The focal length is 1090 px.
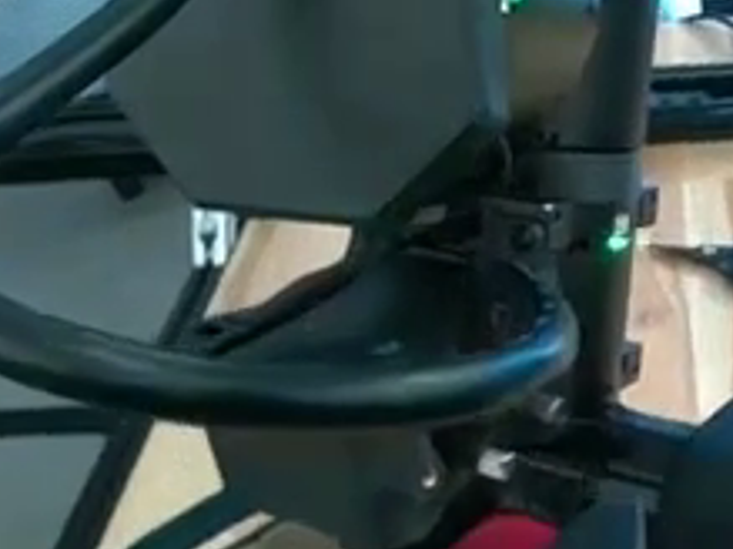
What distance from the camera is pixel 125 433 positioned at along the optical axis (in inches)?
22.96

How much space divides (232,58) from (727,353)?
0.414 metres

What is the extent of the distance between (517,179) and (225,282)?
45.7 centimetres

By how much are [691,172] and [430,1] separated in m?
0.549

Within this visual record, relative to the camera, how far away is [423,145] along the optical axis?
16.8 cm

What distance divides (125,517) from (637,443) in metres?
0.340

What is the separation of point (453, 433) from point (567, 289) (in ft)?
0.164

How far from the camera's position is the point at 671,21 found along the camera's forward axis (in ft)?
2.766

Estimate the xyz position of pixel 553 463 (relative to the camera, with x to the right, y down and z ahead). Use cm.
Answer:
(4.4, 4.5, 25.6)

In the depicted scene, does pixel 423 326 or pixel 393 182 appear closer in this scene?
pixel 393 182

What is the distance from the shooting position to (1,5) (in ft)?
11.553

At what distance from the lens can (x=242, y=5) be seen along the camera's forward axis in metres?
0.179

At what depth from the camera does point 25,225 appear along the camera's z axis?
2.498 m

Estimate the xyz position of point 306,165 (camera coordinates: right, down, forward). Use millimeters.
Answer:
(-8, -17, 177)

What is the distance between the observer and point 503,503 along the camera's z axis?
287mm

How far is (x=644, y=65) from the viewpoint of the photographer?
24.0 cm

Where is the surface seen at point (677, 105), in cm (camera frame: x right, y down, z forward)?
(20.3, -11.2, 70.1)

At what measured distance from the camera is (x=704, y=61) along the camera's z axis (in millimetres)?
776

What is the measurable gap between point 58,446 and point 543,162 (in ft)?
5.828
